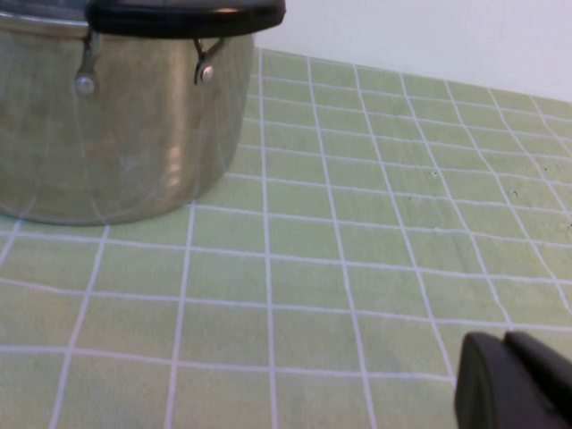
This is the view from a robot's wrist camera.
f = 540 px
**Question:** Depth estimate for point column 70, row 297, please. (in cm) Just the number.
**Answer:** 28.5

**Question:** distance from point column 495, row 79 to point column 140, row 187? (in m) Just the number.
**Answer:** 0.449

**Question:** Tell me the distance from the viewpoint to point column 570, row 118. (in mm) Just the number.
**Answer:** 585

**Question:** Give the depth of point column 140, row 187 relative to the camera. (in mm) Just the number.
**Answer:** 315

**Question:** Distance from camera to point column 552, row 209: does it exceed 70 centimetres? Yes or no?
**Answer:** no

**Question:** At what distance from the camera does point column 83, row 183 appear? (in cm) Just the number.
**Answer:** 29.7

